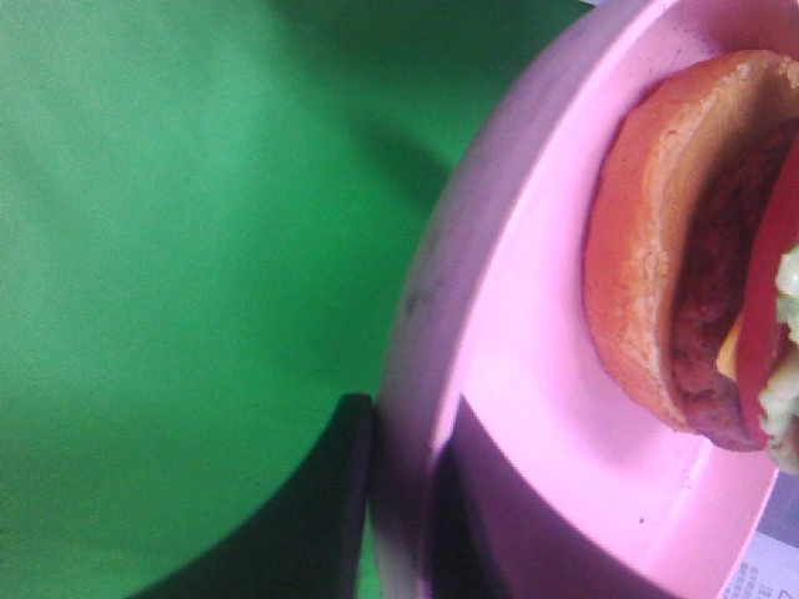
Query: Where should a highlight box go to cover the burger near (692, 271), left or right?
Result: right
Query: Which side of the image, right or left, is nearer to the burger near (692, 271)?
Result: right
